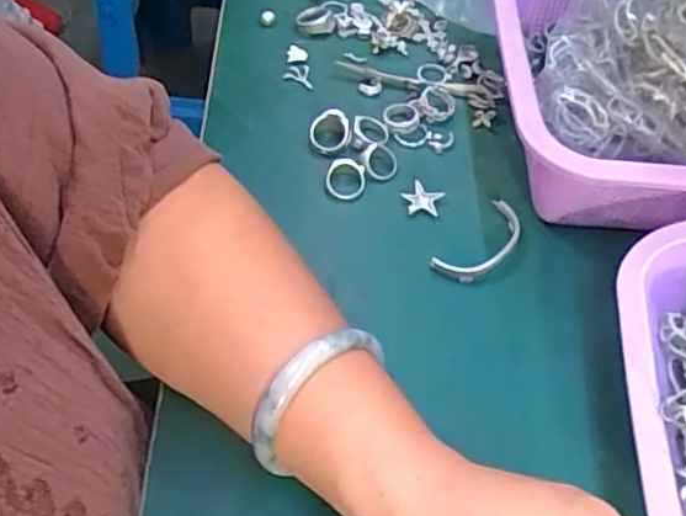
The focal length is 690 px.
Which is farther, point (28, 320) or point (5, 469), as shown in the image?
point (28, 320)

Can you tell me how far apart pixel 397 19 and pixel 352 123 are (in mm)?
118

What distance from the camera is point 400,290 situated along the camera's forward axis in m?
0.38

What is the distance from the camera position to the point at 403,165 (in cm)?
42.3

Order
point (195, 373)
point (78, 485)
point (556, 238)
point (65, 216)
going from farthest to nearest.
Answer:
point (556, 238) > point (195, 373) > point (65, 216) > point (78, 485)

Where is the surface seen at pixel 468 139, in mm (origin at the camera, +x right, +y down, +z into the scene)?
(81, -76, 443)

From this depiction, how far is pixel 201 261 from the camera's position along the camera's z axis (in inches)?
11.51

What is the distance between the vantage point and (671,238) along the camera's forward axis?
33.1 cm

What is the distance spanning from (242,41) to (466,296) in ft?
0.79

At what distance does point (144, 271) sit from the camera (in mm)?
295

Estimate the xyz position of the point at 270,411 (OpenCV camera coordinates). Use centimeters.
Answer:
(-2.8, 5.9, 26.8)

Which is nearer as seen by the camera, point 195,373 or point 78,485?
point 78,485

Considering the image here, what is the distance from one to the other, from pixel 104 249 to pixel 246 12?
0.920 ft

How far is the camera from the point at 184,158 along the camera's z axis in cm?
31.9

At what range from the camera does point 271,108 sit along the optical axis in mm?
444

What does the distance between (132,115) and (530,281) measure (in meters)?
0.23

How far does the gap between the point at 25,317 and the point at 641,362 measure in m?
0.24

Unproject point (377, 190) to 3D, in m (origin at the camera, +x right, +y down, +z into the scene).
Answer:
(0.021, -0.041, 0.412)

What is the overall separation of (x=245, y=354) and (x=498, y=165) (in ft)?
0.74

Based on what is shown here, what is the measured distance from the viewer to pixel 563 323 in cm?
36.9

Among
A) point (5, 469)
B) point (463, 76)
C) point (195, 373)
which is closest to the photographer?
point (5, 469)

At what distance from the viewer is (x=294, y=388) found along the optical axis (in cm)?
26.7
